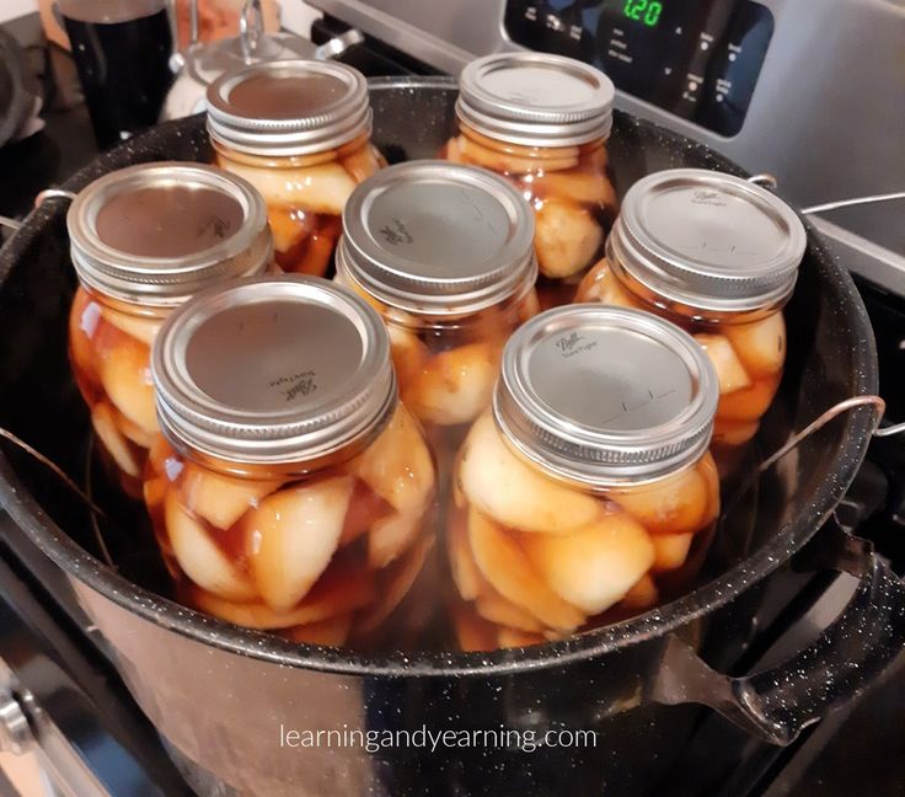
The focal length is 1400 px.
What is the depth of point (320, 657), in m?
0.377
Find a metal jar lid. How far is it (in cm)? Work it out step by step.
Pixel: (272, 370)
Endpoints: (154, 380), (390, 363)
Size in the image = √((390 - 154)² + (380 - 363)²) = 237 px
True size ≈ 7.3 cm
Depth = focal length · true size / size in the image = 1400 · 7.3 / 237 = 43.1 cm
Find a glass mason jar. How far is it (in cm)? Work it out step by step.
Pixel: (288, 464)
Endpoints: (244, 283), (332, 641)
Size in the image = √((332 - 244)² + (641 - 283)²) = 369 px
True size ≈ 11.5 cm
Depth = focal length · true size / size in the image = 1400 · 11.5 / 369 = 43.6 cm
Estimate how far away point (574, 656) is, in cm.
38.1
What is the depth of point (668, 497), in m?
0.440
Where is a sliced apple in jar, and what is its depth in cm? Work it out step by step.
Pixel: (518, 487)
Endpoints: (462, 450), (580, 527)
Size in the image = √((580 - 462)² + (527 - 450)²) = 141 px
True size ≈ 4.4 cm
Depth = focal length · true size / size in the image = 1400 · 4.4 / 141 = 43.7 cm
